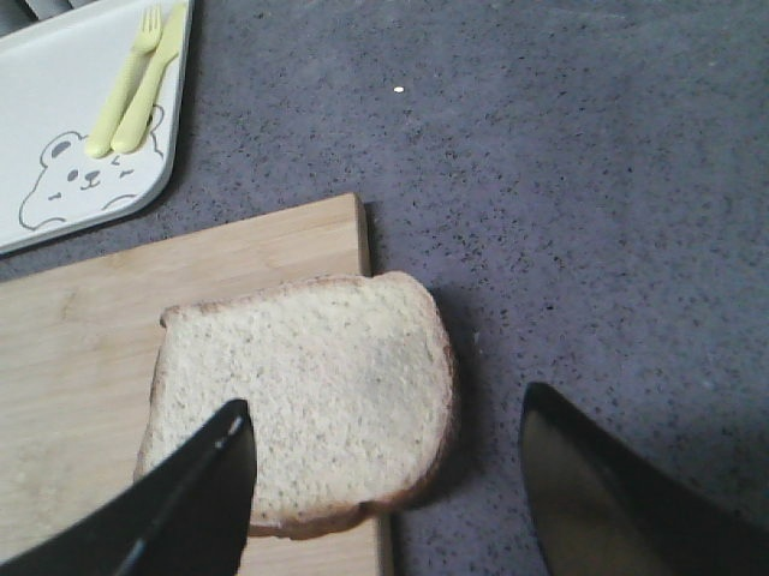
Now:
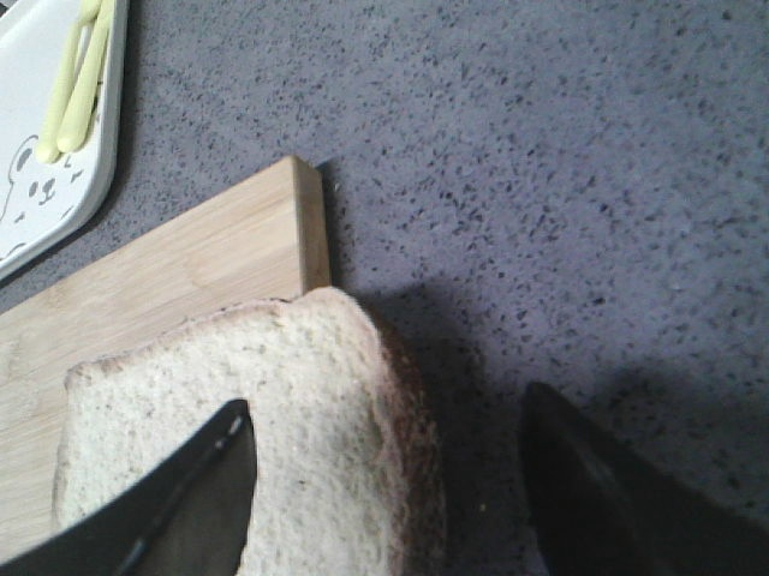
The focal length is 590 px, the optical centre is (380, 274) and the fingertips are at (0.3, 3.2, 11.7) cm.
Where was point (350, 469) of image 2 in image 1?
[412, 372]
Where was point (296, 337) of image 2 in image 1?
[374, 299]
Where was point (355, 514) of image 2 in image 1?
[415, 395]
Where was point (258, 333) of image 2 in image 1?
[345, 294]
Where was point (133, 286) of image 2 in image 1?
[207, 261]
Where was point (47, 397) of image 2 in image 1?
[111, 335]
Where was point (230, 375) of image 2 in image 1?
[320, 318]
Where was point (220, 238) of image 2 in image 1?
[291, 237]
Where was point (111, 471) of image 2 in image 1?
[212, 376]
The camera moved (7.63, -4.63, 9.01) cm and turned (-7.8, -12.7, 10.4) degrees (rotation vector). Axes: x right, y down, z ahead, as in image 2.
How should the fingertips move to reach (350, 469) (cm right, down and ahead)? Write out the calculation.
In image 1: (412, 372)
Lens distortion: small
With the camera's turn undone = (412, 372) rotated by (7.8, 12.7, -10.4) degrees = (556, 274)
Parallax in x = 556 - 350 = 206 px
Pixels from centre = 556 - 380 = 176 px
Depth = (focal length × move right - pixels from centre × move ahead) / parallax = (590 × 7.63 - 176 × 9.01) / 206 = (4501.7 - 1585.76) / 206 = 2915.94 / 206 = 14.2 cm
Right of the camera = (x - centre x) × depth / focal length = (350 - 380) × 14.2 / 590 = -0.7 cm
Down from the camera = (y - centre y) × depth / focal length = (469 - 274) × 14.2 / 590 = 4.7 cm
Offset = (right, down, depth) - fingertips = (-0.7, 4.7, 14.2) - (0.3, 3.2, 11.7) = (-1.0, 1.5, 2.5) cm
Between the fingers? no
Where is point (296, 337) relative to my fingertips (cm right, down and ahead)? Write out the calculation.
In image 1: (374, 299)
Lens distortion: small
With the camera's turn undone = (374, 299) rotated by (7.8, 12.7, -10.4) degrees = (504, 207)
Parallax in x = 504 - 296 = 208 px
Pixels from centre = 504 - 380 = 124 px
Depth = (focal length × move right - pixels from centre × move ahead) / parallax = (590 × 7.63 - 124 × 9.01) / 208 = (4501.7 - 1117.24) / 208 = 3384.46 / 208 = 16.3 cm
Right of the camera = (x - centre x) × depth / focal length = (296 - 380) × 16.3 / 590 = -2.3 cm
Down from the camera = (y - centre y) × depth / focal length = (337 - 274) × 16.3 / 590 = 1.7 cm
Offset = (right, down, depth) - fingertips = (-2.3, 1.7, 16.3) - (0.3, 3.2, 11.7) = (-2.6, -1.5, 4.6) cm
Between the fingers? no
